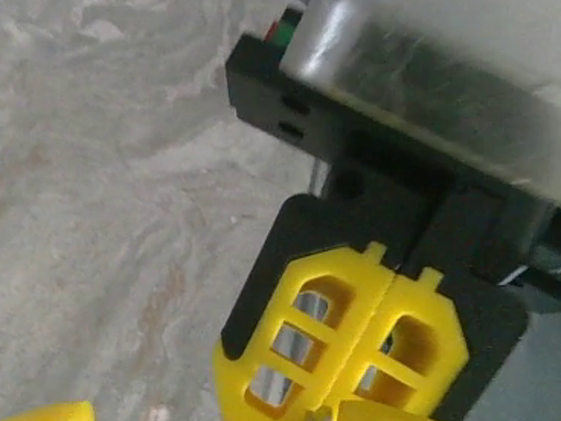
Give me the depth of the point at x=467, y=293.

11.8cm.

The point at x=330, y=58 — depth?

6.3cm or so.

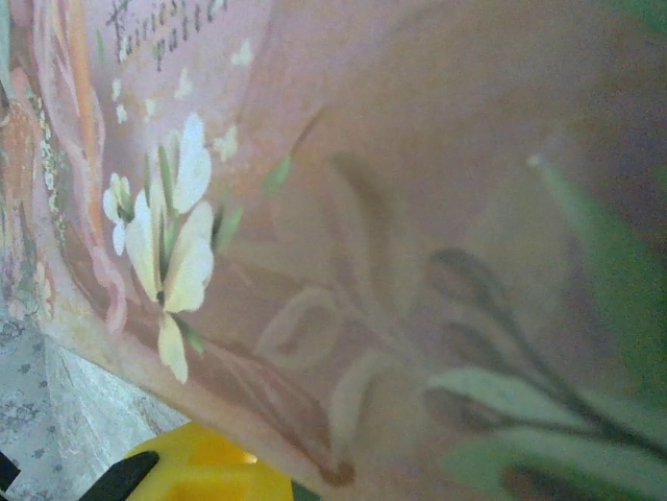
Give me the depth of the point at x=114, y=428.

34.8cm.

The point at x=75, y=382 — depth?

42.5cm or so.

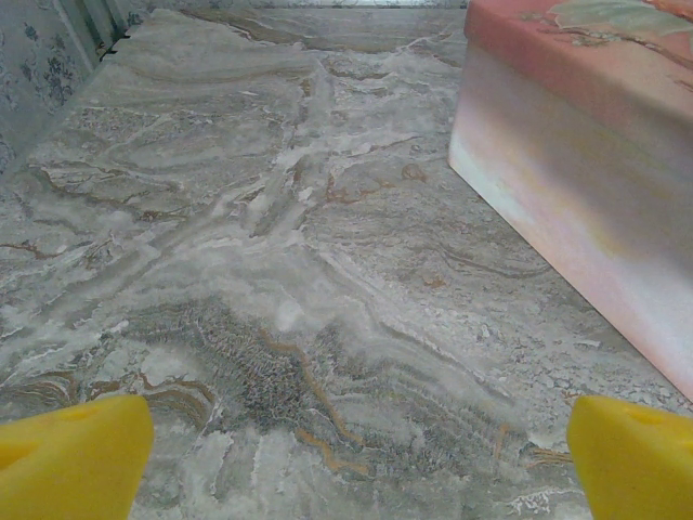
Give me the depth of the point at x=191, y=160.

25.1cm.

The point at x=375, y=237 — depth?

20.9cm or so.

